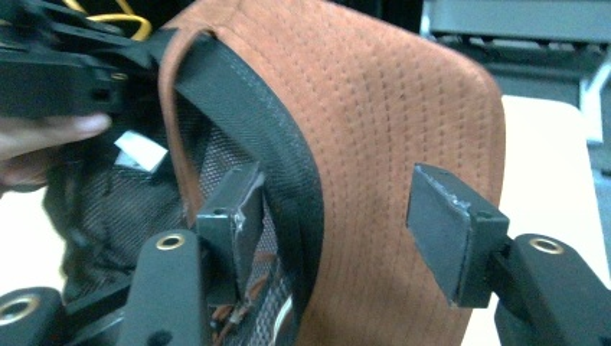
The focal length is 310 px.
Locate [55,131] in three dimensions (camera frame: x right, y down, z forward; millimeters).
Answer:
(-121, -20, 151)

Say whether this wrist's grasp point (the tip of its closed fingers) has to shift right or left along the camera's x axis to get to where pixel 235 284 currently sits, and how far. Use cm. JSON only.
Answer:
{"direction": "left", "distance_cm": 2.6}

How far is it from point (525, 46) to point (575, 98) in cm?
56.9

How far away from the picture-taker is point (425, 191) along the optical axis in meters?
0.091

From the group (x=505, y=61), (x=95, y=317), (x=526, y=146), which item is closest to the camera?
(x=95, y=317)

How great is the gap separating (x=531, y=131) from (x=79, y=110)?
472 mm

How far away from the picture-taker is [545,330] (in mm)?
51

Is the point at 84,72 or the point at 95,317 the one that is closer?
the point at 95,317

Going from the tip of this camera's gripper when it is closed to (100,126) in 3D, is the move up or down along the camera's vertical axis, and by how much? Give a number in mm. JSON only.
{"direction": "up", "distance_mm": 30}

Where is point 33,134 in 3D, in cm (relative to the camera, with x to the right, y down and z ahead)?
(-13.0, -1.8, 14.9)

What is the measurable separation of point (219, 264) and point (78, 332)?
0.095ft

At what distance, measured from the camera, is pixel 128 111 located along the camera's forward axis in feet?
0.570

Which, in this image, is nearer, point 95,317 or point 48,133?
point 95,317

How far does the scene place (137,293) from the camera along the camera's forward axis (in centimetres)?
5.4

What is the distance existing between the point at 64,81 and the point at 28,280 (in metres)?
0.300

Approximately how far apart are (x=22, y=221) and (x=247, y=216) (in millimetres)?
458

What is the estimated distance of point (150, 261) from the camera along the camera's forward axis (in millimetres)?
63

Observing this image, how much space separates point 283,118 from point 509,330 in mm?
105

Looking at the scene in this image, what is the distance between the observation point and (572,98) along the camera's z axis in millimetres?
1446

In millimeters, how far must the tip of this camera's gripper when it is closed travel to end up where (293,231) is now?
40

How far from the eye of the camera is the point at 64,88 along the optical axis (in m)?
0.139

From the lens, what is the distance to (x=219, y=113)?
0.474ft

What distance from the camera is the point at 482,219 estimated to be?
6.9 cm

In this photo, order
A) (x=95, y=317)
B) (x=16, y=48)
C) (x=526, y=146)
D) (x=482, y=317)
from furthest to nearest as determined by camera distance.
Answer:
1. (x=526, y=146)
2. (x=482, y=317)
3. (x=16, y=48)
4. (x=95, y=317)

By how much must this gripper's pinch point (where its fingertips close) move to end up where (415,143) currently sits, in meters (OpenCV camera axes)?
(0.044, -0.021, 0.038)

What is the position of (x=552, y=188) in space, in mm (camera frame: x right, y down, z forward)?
(264, 17, 331)

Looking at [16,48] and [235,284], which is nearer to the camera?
[235,284]
